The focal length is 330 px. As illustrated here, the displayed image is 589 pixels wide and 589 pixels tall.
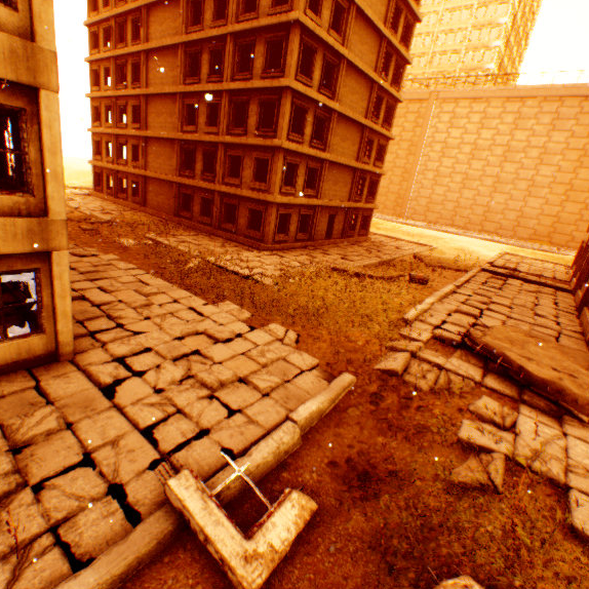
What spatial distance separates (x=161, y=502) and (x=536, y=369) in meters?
8.56

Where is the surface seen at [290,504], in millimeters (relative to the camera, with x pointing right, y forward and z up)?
(-66, 5093, -3208)

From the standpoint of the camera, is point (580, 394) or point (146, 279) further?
point (146, 279)

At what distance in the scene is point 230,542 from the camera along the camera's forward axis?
425 cm

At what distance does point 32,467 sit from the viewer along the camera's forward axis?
4.99 m

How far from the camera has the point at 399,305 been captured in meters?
12.3

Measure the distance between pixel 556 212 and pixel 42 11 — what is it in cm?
5387

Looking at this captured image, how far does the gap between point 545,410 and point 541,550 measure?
4083 mm

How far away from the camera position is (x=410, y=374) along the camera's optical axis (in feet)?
28.9

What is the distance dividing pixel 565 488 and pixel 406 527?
2714 millimetres

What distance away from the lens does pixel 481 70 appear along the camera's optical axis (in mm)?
52584

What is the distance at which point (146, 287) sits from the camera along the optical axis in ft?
40.7

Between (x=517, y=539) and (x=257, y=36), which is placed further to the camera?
(x=257, y=36)

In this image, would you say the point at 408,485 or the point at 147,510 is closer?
the point at 147,510

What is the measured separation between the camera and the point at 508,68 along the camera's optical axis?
60.5 metres

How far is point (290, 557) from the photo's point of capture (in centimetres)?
463

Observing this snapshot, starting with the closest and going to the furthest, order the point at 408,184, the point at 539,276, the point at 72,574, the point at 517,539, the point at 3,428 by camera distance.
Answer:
1. the point at 72,574
2. the point at 517,539
3. the point at 3,428
4. the point at 539,276
5. the point at 408,184

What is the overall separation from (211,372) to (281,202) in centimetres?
1459

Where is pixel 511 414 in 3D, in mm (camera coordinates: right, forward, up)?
(4664, 7343, -2571)

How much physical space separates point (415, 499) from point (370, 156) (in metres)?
27.7

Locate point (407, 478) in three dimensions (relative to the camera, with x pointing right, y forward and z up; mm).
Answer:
(2015, 6036, -3291)

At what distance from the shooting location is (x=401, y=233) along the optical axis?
39.5m

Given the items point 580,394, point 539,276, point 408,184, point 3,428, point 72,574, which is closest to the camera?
point 72,574
